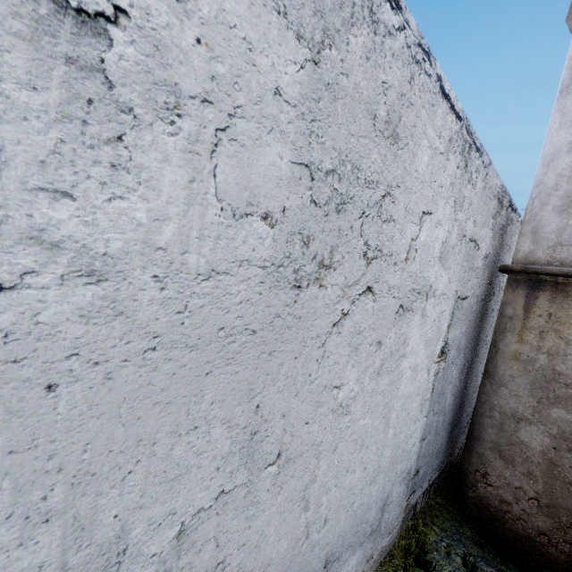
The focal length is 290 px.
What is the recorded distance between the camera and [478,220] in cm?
579

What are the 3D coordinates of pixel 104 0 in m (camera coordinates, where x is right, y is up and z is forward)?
(-0.78, 1.23, 1.23)

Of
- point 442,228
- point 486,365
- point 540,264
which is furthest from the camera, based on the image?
point 486,365

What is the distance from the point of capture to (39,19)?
111 cm

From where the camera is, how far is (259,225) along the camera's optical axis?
203 cm

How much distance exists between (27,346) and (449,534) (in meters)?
8.79

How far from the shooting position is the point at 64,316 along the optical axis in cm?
134

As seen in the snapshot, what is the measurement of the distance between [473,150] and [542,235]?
298cm

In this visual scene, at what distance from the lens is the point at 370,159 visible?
2.80 m

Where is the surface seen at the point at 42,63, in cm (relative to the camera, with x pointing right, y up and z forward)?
(-97, 89, 114)

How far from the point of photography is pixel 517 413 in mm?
6086

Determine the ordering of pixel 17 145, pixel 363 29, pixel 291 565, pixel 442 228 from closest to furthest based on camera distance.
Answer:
pixel 17 145, pixel 363 29, pixel 291 565, pixel 442 228

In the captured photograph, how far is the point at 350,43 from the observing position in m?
2.31

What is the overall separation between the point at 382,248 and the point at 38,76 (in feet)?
9.92

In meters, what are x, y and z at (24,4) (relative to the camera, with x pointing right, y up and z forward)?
(-0.98, 1.06, 1.08)

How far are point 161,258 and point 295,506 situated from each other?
9.80ft

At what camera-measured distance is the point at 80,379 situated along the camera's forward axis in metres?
1.44

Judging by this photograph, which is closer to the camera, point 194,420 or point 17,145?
point 17,145

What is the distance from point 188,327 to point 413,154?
10.6 feet

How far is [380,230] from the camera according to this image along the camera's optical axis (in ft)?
10.5

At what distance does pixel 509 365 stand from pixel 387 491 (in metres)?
3.94

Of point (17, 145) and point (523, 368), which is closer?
point (17, 145)

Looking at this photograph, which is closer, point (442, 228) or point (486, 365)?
point (442, 228)
